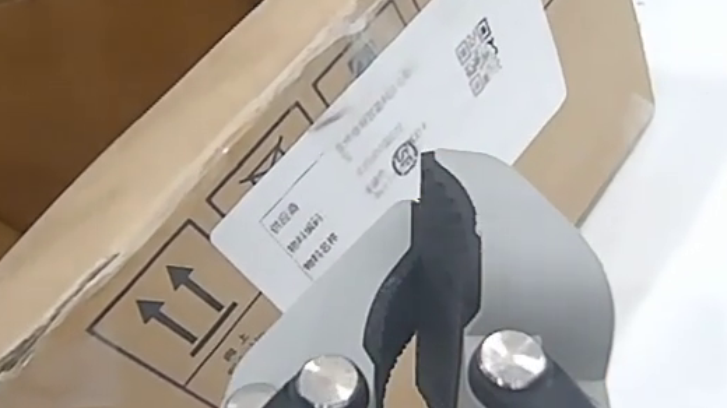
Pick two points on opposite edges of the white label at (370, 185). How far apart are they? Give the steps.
Physical span ~ 12.5 cm
Edges: (267, 295), (542, 6)
Span in the image = sqrt((542 - 267)**2 + (295 - 6)**2) = 399 px
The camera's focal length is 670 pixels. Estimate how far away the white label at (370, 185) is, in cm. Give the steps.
Distance from the camera = focal length * physical span / span in the image = 670 * 12.5 / 399 = 21.0 cm
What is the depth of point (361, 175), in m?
0.189
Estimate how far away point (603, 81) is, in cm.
26.1
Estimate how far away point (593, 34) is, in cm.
24.5
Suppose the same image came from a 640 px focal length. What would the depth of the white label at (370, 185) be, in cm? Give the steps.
Distance from the camera = focal length * physical span / span in the image = 640 * 12.5 / 399 = 20.1 cm
